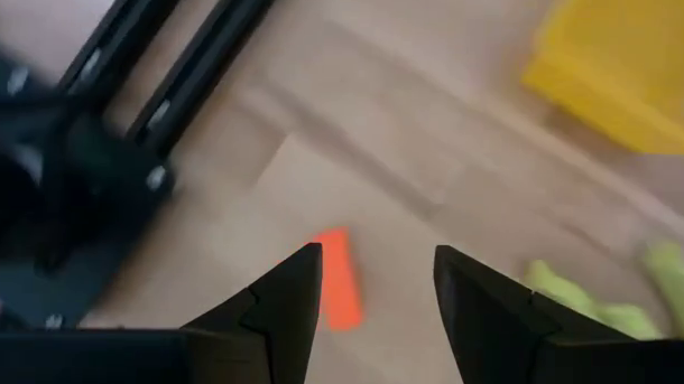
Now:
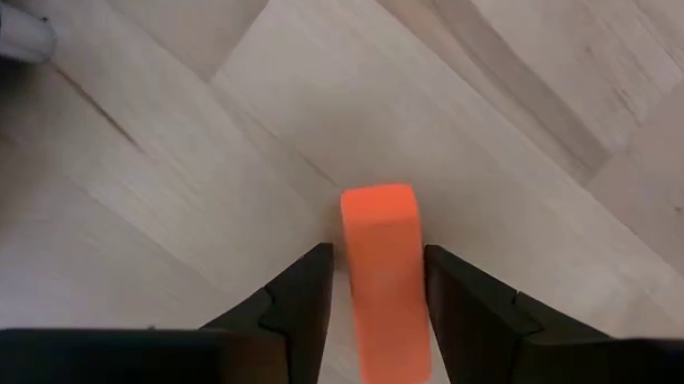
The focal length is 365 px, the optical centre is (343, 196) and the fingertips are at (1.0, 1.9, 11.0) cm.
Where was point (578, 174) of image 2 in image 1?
[422, 217]
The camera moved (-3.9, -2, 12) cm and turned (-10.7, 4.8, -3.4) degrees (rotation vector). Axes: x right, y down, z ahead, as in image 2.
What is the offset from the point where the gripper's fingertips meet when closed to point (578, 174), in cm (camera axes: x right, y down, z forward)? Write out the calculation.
Match in image 1: (422, 217)
Lens distortion: small
Corrected for the turn = (422, 217) rotated by (10.7, -4.8, 3.4) degrees = (391, 152)
Disparity in x = 391 - 578 = -187 px
Pixels from centre = 391 - 343 = 48 px
Depth = (focal length * move right - pixels from centre * move ahead) / disparity = (365 * (-3.9) - 48 * 12) / (-187) = (-1423.5 - 576) / (-187) = -1999.5 / (-187) = 10.7 cm
Right of the camera = (x - centre x) * depth / focal length = (578 - 343) * 10.7 / 365 = 6.9 cm
Down from the camera = (y - centre y) * depth / focal length = (174 - 196) * 10.7 / 365 = -0.6 cm
From the fingertips = (right, down, depth) - fingertips = (6.9, -0.6, 10.7) - (1.0, 1.9, 11.0) = (5.9, -2.5, -0.3) cm
If I closed now, would that point be between the fingertips? no
